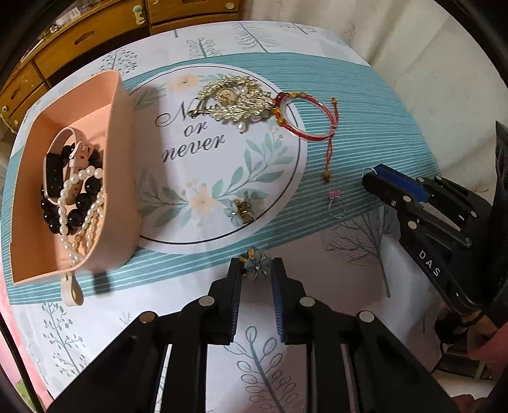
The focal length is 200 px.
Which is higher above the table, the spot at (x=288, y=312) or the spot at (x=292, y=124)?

the spot at (x=288, y=312)

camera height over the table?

~13.6 centimeters

